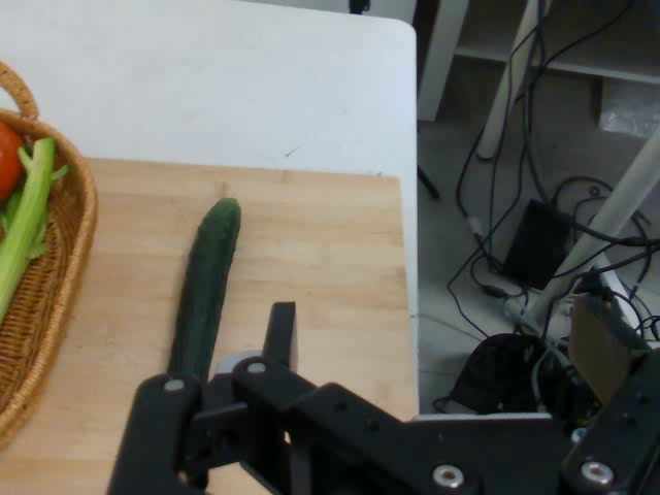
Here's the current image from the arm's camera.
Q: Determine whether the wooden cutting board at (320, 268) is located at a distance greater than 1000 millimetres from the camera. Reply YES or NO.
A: NO
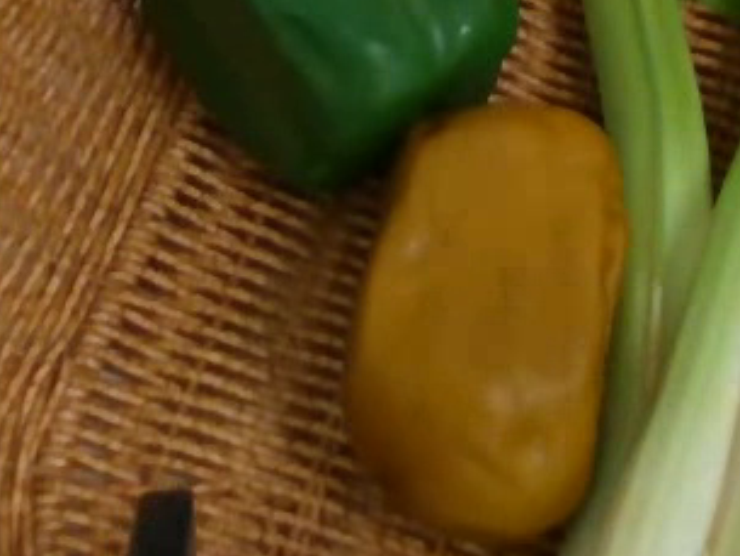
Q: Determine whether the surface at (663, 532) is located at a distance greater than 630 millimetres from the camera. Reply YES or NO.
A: NO
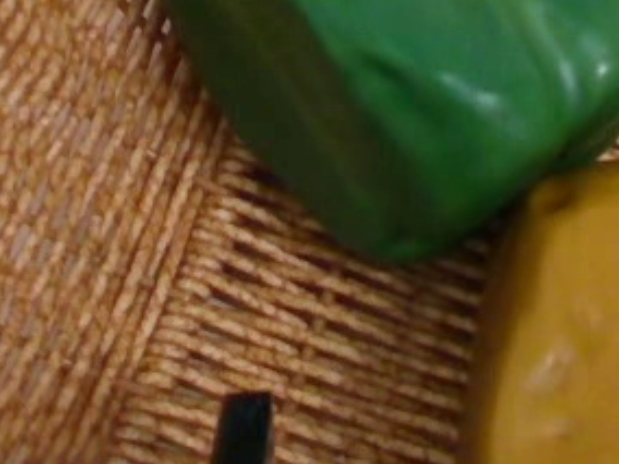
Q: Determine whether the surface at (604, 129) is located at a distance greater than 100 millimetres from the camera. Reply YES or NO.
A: YES
